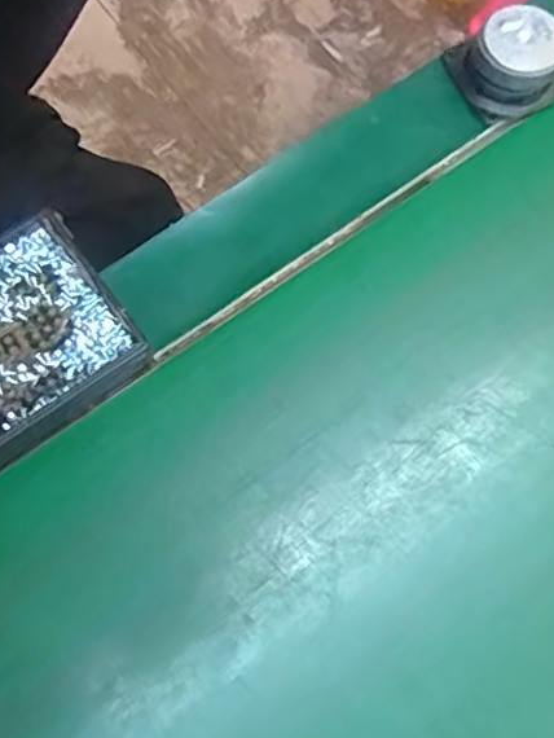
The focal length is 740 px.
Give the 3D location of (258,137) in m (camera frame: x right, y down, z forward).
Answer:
(-0.033, -0.384, 1.228)

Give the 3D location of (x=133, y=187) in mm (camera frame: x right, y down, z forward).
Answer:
(-107, -136, 543)

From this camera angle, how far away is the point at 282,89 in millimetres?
1263

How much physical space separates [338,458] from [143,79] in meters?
1.08

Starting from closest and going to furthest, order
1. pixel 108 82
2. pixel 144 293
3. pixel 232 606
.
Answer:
pixel 232 606 → pixel 144 293 → pixel 108 82

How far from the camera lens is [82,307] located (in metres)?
0.34

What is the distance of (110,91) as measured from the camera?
4.078 ft

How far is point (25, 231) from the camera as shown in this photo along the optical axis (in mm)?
347

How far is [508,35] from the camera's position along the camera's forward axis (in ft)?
1.26

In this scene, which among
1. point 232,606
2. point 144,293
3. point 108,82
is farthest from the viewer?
point 108,82

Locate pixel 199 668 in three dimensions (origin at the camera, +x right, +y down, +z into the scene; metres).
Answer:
(-0.032, 0.125, 0.308)

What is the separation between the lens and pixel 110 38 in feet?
4.11

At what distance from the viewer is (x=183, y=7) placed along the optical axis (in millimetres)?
1292

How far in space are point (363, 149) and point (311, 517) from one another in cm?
19.4

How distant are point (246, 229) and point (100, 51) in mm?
1032

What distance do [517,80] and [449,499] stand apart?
8.22 inches

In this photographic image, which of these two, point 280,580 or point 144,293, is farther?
point 144,293

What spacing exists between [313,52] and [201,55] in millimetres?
196

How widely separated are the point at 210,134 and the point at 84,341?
3.185ft

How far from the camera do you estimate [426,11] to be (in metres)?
1.34

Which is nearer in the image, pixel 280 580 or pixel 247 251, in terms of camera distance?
pixel 280 580

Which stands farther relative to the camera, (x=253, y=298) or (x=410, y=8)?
(x=410, y=8)

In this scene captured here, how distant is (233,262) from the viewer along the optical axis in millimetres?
373
